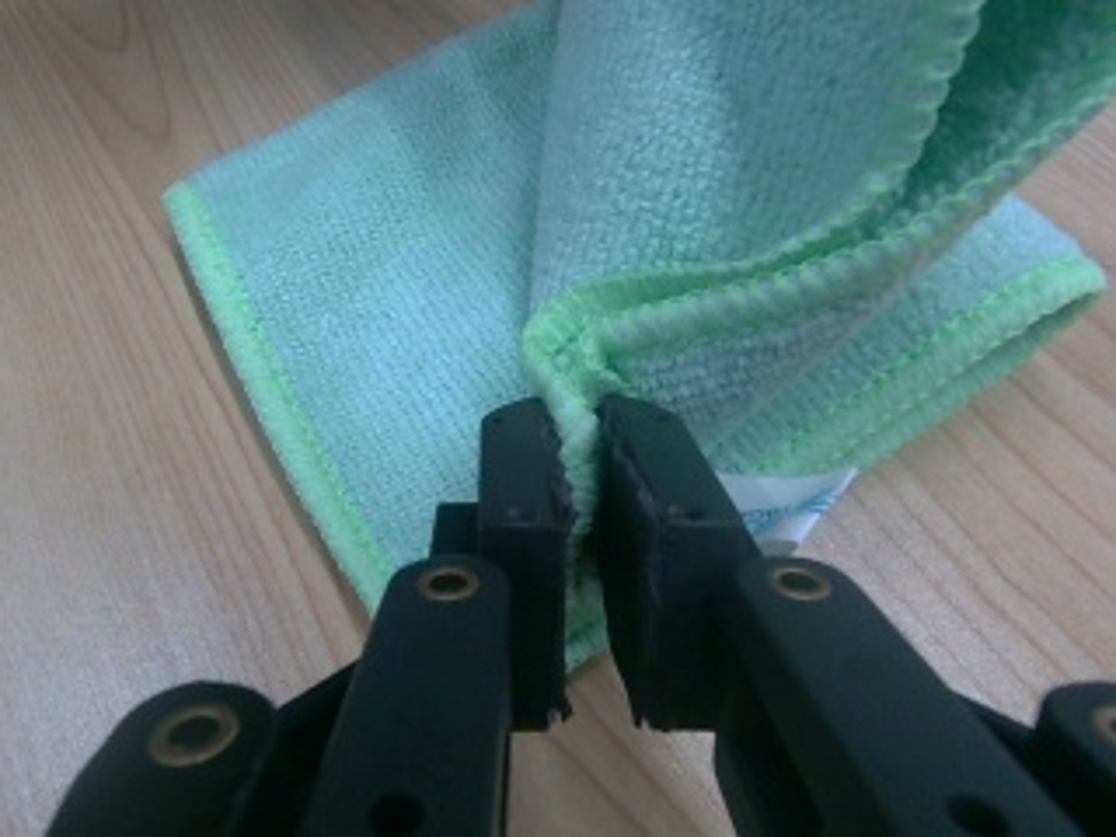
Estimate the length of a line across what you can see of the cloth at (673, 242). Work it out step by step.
True span ~ 12.2 cm
Opposite edges: (236, 363), (1070, 134)
Apparent span = sqrt((1070 - 236)**2 + (363 - 134)**2) = 865 px
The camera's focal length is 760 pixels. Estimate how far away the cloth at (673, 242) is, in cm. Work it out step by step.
Depth = focal length * true span / apparent span = 760 * 12.2 / 865 = 10.7 cm
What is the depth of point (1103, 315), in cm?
13.1
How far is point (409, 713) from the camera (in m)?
0.056
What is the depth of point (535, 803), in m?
0.107
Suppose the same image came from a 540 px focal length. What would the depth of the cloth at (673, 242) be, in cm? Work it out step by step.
Depth = focal length * true span / apparent span = 540 * 12.2 / 865 = 7.6 cm
